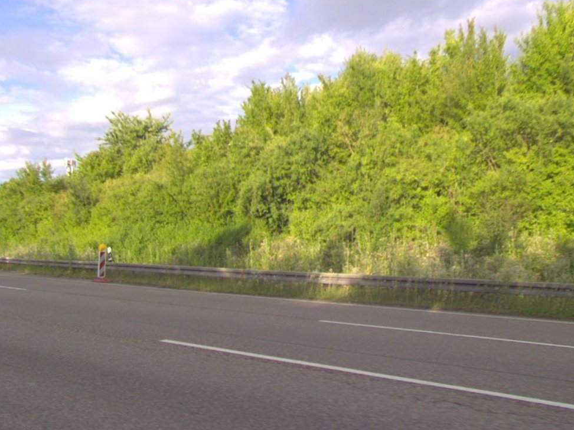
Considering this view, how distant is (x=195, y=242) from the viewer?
2761cm

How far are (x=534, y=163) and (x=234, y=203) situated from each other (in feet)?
47.0

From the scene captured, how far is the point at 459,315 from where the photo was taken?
12.7 m

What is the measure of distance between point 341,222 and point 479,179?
5536 millimetres

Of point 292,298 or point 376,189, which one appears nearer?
point 292,298

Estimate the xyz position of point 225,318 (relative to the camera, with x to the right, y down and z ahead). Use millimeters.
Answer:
(-1193, 1973, 11457)

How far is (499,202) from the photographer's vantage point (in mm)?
20497

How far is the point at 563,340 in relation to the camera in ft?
29.8

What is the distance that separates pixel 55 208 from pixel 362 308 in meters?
38.5

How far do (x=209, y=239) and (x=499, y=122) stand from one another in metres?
13.7

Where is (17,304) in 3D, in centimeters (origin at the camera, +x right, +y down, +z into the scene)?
(-648, 208, 1418)

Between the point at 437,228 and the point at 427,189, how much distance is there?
9.61 feet

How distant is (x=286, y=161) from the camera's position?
27530mm

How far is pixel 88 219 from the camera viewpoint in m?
40.2

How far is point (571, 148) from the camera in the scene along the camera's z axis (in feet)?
67.9

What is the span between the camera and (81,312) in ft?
41.0

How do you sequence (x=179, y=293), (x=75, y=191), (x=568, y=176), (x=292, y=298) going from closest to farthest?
(x=292, y=298) < (x=179, y=293) < (x=568, y=176) < (x=75, y=191)

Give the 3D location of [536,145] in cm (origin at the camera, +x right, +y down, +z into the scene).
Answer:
(939, -254, 2215)

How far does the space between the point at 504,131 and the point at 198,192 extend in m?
14.5

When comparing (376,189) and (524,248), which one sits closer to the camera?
(524,248)

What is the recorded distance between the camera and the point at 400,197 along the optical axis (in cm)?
2354

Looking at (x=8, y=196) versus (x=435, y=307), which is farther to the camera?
(x=8, y=196)

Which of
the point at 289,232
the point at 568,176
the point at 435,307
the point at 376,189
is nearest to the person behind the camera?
the point at 435,307
